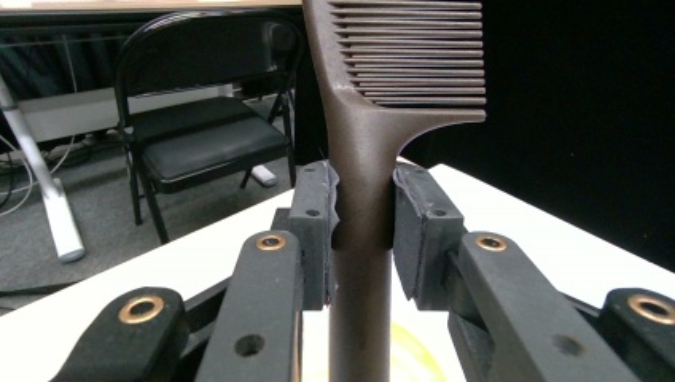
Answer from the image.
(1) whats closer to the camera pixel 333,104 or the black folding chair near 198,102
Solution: Pixel 333,104
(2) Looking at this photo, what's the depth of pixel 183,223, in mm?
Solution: Roughly 1305 mm
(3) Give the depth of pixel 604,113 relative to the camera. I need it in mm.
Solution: Roughly 846 mm
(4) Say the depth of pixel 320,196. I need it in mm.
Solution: Roughly 88 mm
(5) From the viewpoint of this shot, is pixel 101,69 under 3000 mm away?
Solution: Yes
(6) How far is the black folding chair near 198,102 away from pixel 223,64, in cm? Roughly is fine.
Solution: Roughly 39 cm
